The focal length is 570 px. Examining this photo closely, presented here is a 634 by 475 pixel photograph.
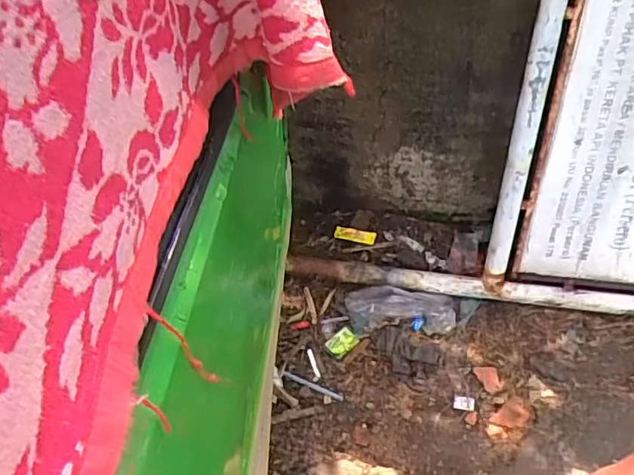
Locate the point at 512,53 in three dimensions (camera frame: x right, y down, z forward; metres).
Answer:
(0.477, -0.450, 1.395)

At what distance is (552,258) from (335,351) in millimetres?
617

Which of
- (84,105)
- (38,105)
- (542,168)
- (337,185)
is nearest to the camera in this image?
(38,105)

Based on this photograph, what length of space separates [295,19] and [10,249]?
0.335 meters

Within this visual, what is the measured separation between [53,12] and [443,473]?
1.232 metres

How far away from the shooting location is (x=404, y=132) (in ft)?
5.106

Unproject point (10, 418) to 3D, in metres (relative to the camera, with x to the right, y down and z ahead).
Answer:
(-0.150, 0.089, 0.280)

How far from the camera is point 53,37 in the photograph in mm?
331

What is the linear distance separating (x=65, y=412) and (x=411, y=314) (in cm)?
126.4

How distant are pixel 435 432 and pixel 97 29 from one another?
3.989ft

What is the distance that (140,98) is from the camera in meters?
0.438

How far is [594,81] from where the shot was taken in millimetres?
1273

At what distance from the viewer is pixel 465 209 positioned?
1699 millimetres

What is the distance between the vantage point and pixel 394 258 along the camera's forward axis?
163.8cm

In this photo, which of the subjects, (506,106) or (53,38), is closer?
(53,38)

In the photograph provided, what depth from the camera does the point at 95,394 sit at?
0.357 meters

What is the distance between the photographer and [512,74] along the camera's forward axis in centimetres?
143.3

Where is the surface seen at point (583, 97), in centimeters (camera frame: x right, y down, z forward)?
(59.9, -31.5, 128.6)

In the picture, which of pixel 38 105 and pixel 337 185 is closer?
pixel 38 105

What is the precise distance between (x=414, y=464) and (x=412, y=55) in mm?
973

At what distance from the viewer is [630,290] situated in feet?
4.858

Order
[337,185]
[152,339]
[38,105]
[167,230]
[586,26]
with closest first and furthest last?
[38,105] < [152,339] < [167,230] < [586,26] < [337,185]

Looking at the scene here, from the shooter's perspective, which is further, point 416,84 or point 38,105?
point 416,84
